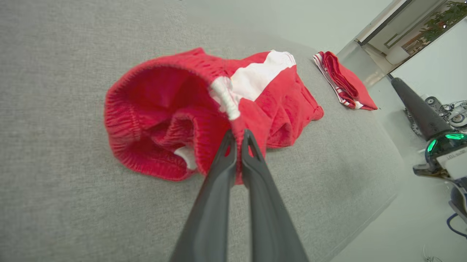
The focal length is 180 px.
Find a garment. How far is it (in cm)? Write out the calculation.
Pixel: (347, 86)
Opposite edges: (326, 52), (361, 108)
Apparent span = sqrt((361 - 326)^2 + (108 - 52)^2) = 66 px
Real span ≈ 16.8 cm
Distance from the camera = focal length * real span / apparent span = 180 * 16.8 / 66 = 45.8 cm
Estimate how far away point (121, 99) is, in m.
0.10
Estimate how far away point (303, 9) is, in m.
0.76
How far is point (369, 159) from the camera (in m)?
0.35
